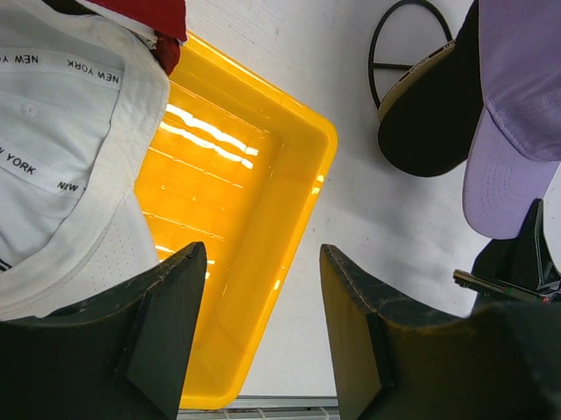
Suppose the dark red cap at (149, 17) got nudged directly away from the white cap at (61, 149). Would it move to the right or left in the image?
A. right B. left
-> A. right
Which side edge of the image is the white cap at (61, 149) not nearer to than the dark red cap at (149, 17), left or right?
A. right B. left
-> A. right
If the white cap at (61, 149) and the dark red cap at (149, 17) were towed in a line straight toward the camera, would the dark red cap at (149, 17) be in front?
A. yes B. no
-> A. yes
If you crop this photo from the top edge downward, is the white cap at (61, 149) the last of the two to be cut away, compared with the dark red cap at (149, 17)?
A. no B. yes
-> B. yes
